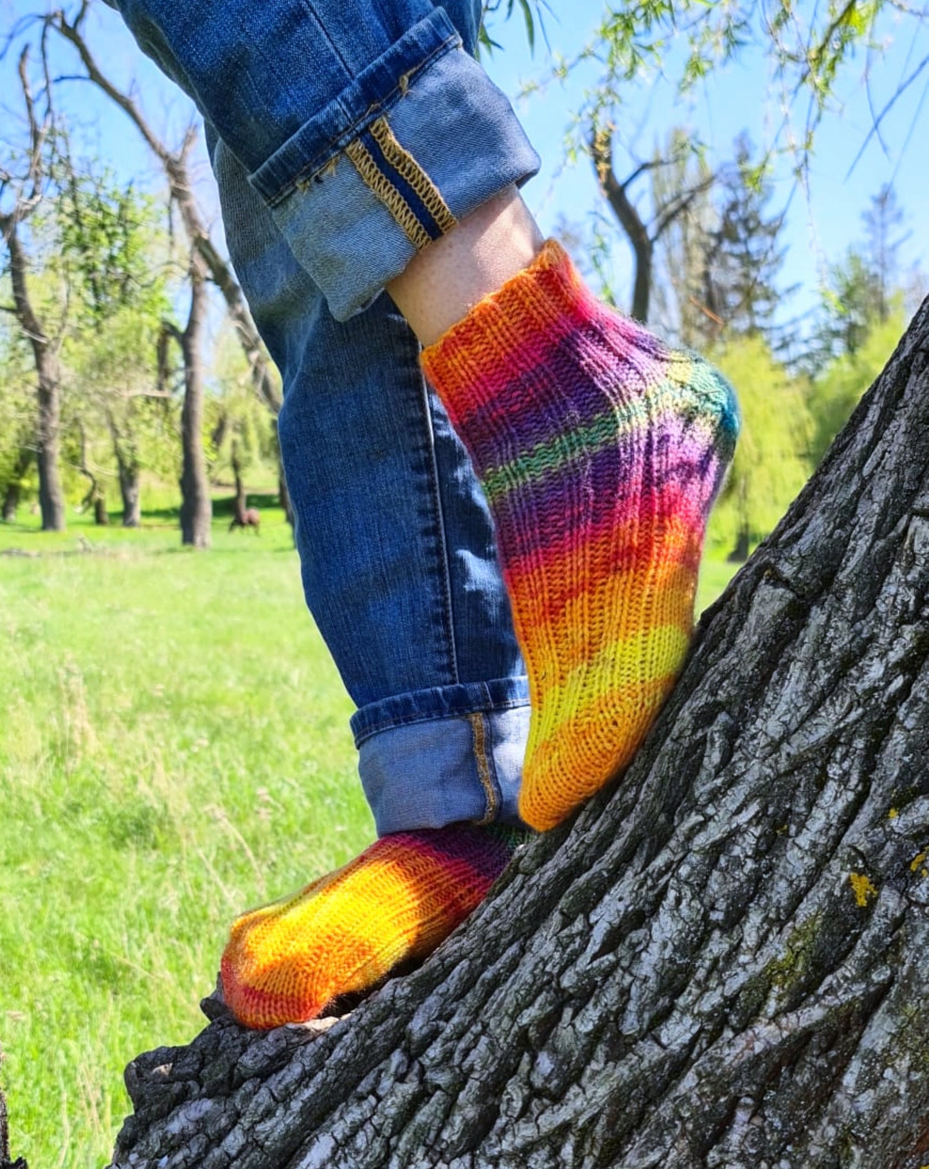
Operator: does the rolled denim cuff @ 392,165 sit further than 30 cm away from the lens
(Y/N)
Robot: Y.
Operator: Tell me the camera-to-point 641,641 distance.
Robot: Around 78.1 cm.
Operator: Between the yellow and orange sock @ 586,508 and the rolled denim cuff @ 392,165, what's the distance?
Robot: Around 19.5 cm.
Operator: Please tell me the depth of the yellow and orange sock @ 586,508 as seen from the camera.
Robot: Around 78.4 cm.
